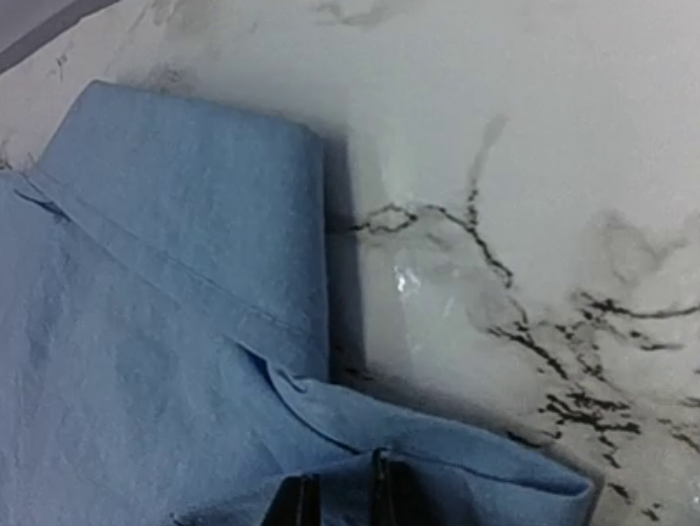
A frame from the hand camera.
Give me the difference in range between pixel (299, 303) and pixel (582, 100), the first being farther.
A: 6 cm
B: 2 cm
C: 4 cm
B: 2 cm
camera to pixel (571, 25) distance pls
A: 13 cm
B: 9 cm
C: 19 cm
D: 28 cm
B: 9 cm
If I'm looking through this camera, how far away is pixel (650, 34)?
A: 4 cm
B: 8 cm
B: 8 cm
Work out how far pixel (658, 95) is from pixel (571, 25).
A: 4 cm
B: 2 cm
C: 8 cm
B: 2 cm
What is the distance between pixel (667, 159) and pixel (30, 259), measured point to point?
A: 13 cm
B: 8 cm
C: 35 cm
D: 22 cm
D: 22 cm
